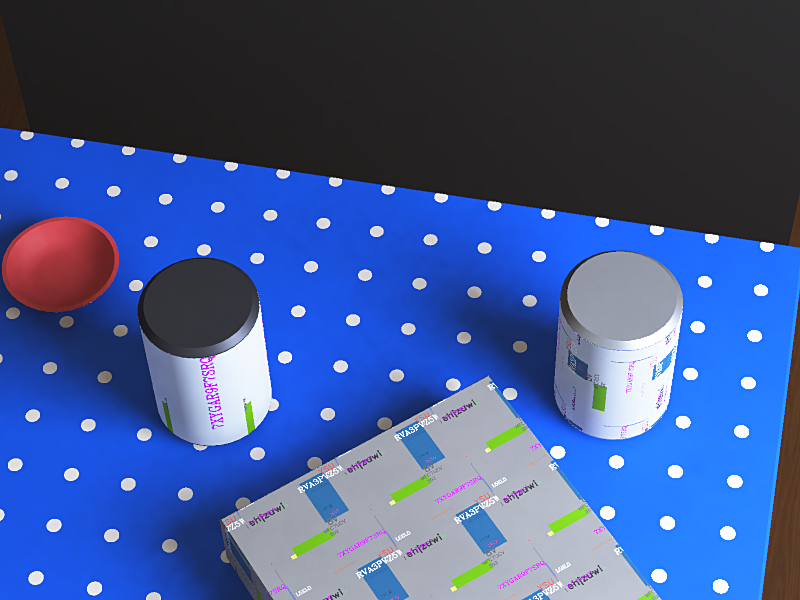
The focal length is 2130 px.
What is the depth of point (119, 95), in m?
1.999
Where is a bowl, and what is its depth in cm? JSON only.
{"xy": [60, 264], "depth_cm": 143.7}
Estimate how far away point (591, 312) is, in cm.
127.6
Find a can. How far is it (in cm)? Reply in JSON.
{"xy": [616, 344], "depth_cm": 126.4}
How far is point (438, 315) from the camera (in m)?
1.411
